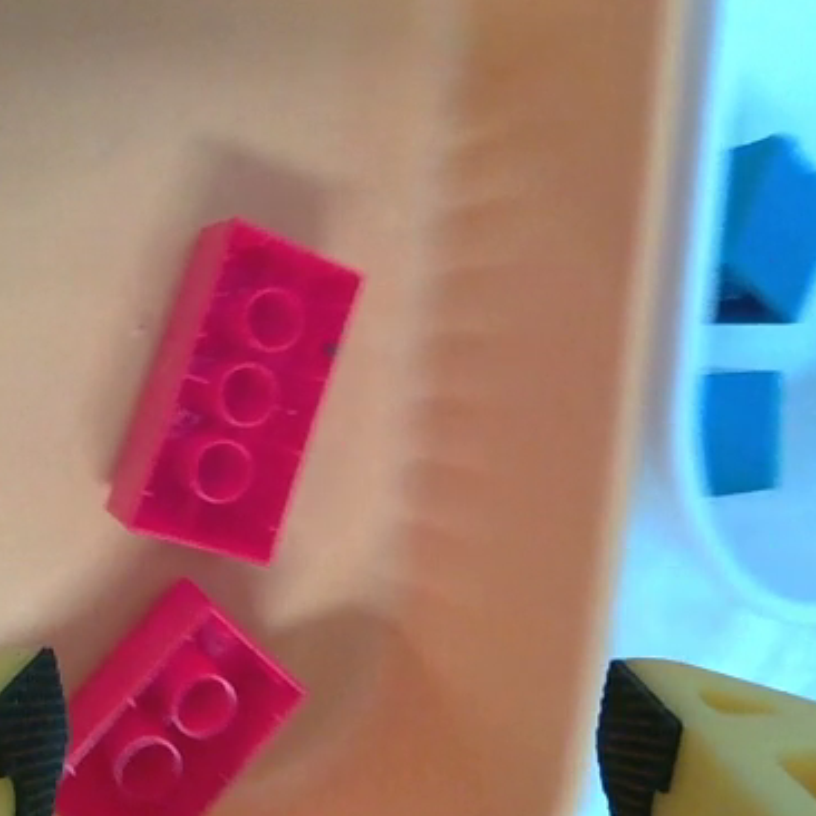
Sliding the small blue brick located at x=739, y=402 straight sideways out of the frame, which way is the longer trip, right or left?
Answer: Left.
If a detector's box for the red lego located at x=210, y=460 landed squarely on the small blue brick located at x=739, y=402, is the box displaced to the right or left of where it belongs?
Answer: Right.
